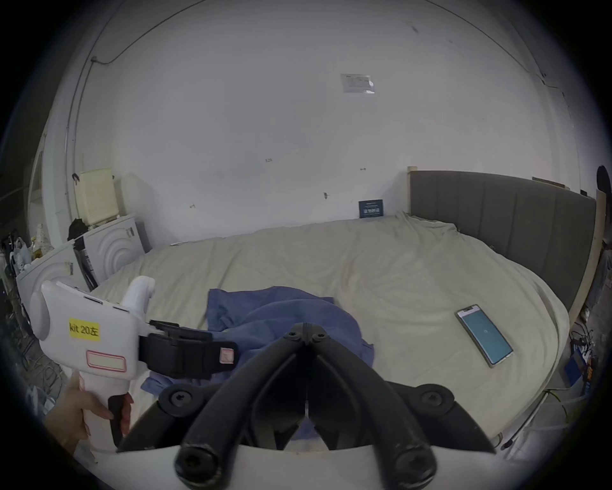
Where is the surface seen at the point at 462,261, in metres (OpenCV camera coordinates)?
(0.508, 0.052, 0.442)

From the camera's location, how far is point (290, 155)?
107.7cm

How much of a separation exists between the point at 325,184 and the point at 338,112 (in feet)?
1.665

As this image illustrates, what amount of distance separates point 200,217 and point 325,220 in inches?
36.46

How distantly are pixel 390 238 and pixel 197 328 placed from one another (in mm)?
764

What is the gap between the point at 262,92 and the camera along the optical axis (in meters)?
0.908

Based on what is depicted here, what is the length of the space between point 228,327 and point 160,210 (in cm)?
139.8

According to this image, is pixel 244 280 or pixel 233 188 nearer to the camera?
pixel 244 280

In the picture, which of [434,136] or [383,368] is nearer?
[383,368]

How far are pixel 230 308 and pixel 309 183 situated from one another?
0.936 meters

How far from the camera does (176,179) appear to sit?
1102 millimetres

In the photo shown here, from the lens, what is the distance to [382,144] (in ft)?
3.406

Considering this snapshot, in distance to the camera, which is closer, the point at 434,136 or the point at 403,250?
the point at 403,250

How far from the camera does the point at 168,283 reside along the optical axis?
0.583m

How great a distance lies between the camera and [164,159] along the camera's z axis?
40.89 inches

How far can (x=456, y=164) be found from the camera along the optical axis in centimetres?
104.4

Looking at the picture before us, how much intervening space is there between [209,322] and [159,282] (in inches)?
17.16

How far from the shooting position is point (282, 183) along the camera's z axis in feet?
3.733

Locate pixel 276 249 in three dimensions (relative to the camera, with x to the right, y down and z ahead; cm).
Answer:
(-13.2, 1.9, 79.5)

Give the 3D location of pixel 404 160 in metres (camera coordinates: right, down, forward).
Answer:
(0.693, -0.594, 1.069)

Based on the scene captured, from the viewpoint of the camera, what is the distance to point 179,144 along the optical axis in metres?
1.006

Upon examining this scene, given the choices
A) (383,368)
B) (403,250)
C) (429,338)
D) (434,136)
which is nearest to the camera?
(383,368)

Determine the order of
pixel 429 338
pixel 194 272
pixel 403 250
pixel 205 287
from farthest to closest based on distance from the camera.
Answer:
pixel 194 272 → pixel 403 250 → pixel 205 287 → pixel 429 338
